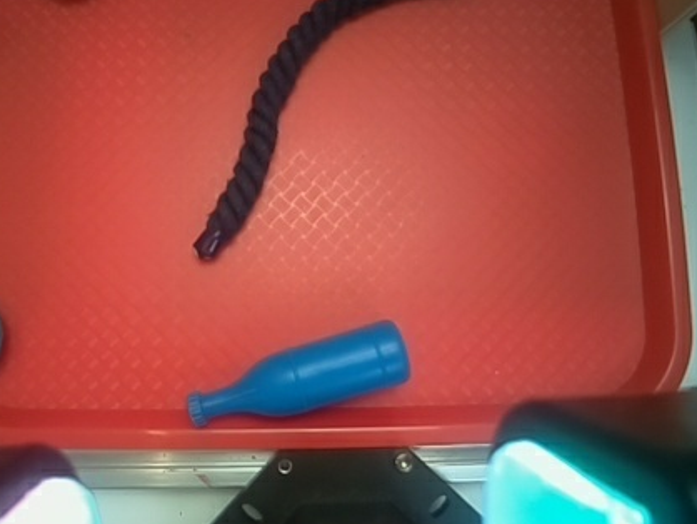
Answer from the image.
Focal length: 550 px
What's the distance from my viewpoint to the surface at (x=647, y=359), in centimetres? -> 30.5
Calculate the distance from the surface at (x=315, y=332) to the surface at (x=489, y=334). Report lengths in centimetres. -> 9.3
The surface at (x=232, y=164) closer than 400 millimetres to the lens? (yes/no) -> yes
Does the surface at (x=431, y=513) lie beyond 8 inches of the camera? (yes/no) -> yes
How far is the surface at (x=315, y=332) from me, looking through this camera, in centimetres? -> 29.1
